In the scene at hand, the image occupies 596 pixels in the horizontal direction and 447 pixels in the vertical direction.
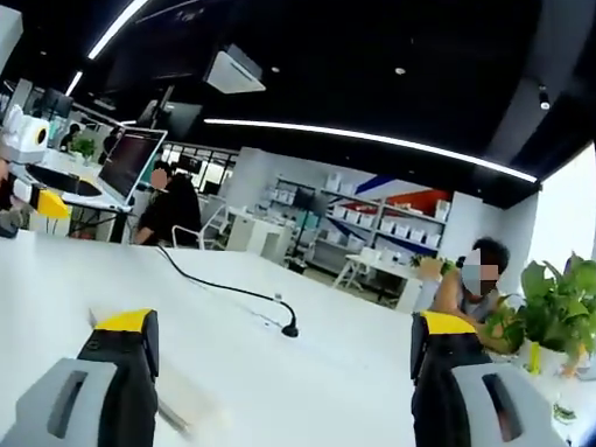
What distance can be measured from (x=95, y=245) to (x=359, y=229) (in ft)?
15.993

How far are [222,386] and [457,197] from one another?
17.159 ft

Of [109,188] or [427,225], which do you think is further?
[427,225]

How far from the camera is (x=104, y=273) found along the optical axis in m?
0.402

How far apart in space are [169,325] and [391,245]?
478.7cm

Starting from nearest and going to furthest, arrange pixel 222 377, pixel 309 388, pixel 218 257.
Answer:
pixel 222 377, pixel 309 388, pixel 218 257

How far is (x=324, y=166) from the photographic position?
5.483 metres

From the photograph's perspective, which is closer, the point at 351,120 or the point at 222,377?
the point at 222,377

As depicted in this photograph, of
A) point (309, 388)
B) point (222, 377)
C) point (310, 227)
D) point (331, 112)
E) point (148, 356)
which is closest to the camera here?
point (148, 356)

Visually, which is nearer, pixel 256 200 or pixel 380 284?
pixel 380 284

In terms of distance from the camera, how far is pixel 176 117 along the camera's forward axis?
174.0 centimetres

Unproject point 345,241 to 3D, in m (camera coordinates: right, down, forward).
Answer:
(0.998, 0.371, 5.076)

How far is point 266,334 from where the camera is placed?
0.468 metres

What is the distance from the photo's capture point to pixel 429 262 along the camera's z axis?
100.59 inches

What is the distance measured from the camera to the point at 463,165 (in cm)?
382.9

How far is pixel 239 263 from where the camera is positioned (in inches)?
38.01

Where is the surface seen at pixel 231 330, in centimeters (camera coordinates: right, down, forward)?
(-12.6, 21.1, 43.4)

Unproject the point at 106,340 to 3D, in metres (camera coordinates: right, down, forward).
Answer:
(-0.074, 0.049, 0.067)

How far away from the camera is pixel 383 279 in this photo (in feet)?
11.958

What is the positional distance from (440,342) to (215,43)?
2.349 feet

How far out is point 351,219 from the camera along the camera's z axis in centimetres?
512.2

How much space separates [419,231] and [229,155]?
467.7 centimetres

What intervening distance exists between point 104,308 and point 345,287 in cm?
360.0
